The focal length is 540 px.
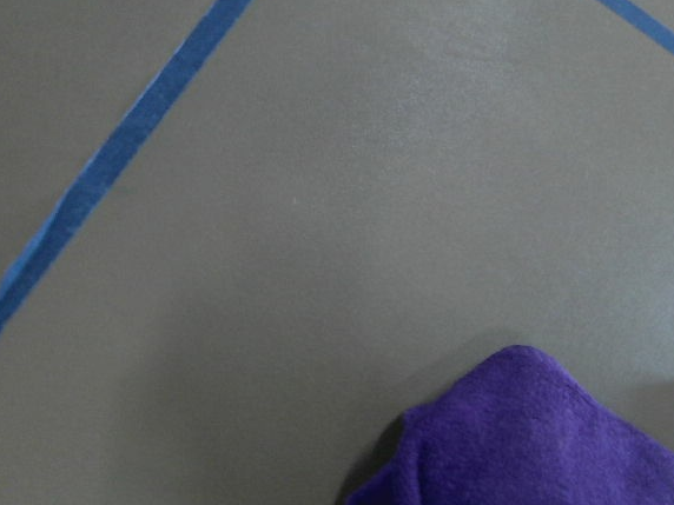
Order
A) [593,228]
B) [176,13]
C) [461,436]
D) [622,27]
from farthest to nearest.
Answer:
[622,27]
[593,228]
[176,13]
[461,436]

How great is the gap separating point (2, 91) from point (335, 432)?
5.94 inches

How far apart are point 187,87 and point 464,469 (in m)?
0.152

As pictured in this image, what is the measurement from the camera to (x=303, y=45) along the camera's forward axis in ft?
0.651

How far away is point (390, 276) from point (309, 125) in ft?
0.199

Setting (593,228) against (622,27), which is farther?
(622,27)

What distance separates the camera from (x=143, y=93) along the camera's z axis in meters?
0.183

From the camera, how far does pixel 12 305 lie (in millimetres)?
163

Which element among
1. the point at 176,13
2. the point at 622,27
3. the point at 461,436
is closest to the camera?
the point at 461,436

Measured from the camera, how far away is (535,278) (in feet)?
0.663

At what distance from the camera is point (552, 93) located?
21.9cm

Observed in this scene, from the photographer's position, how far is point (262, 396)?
173 mm

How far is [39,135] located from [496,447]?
6.70 inches

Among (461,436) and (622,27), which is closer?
(461,436)

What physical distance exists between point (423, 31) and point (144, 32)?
0.103 metres

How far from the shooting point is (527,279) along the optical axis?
0.201m

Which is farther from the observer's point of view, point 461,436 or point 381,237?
point 381,237

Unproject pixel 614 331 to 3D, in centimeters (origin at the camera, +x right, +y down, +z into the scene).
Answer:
(10.6, 3.0, 20.6)

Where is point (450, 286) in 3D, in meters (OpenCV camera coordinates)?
(0.041, 0.012, 0.194)

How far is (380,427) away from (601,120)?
153 millimetres

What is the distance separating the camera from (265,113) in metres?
0.191

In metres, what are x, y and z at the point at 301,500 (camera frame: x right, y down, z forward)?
(-0.011, 0.077, 0.170)

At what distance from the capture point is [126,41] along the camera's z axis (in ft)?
0.606
